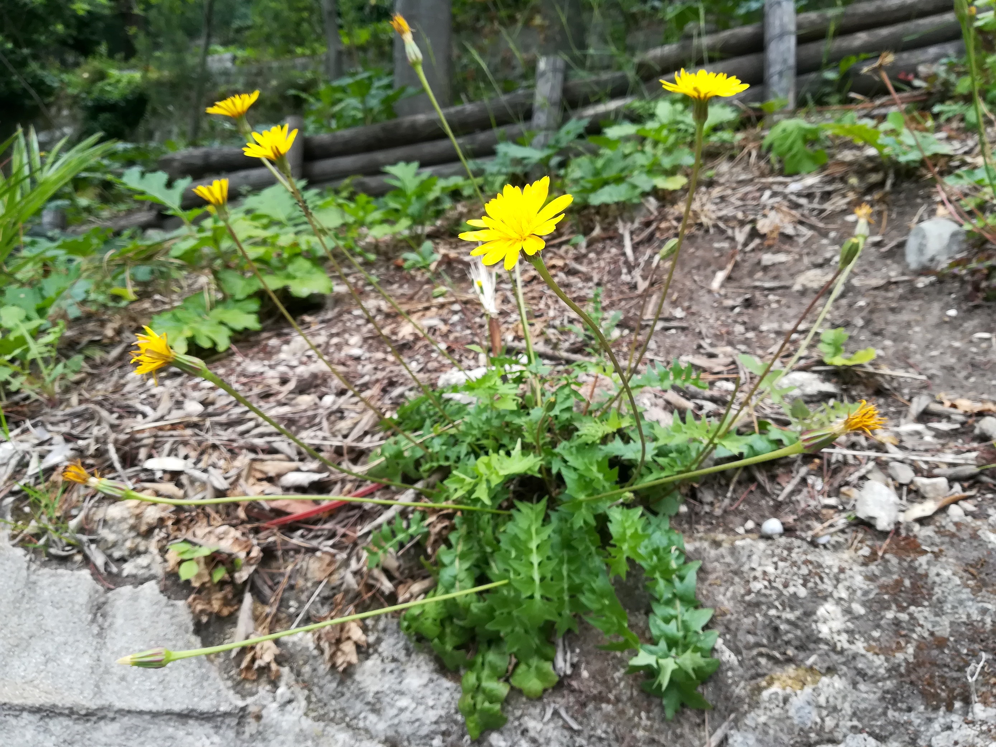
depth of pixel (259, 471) The camera is 46.1 centimetres from pixel (259, 471).
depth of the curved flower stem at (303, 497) The camera is 30.9 centimetres from the curved flower stem at (303, 497).
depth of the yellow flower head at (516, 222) The camera is 26.3 centimetres from the yellow flower head at (516, 222).
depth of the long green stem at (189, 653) The camera is 26.5 centimetres from the long green stem at (189, 653).
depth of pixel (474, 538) The camera is 39.1 centimetres from pixel (474, 538).
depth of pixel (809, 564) The camera is 37.1 centimetres from pixel (809, 564).
